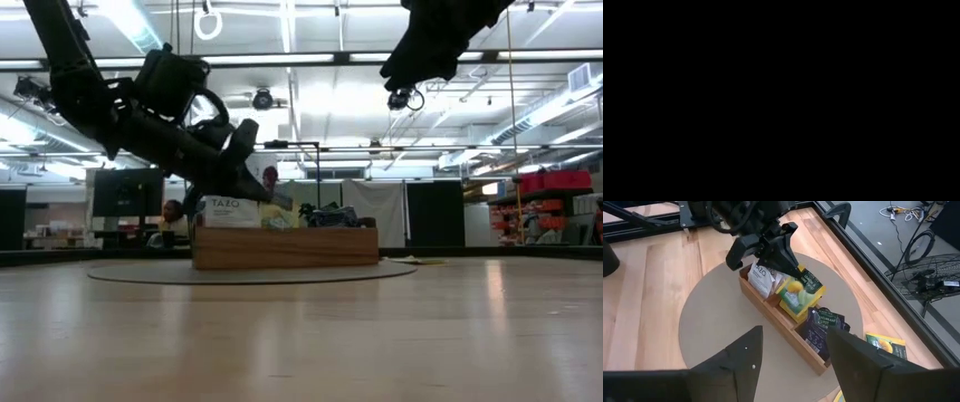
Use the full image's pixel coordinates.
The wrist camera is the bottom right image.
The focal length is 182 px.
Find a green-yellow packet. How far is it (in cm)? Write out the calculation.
Pixel: (799, 291)
Edge pixels: (785, 280), (813, 306)
Apparent size = √((813 − 785)² + (306 − 280)²) = 38 px
Real size ≈ 7.0 cm
Depth = focal length × real size / apparent size = 182 × 7.0 / 38 = 33.5 cm
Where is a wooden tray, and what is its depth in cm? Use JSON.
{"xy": [771, 320], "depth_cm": 35.8}
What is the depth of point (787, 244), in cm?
31.6
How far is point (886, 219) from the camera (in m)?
2.097
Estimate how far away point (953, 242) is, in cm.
177.6
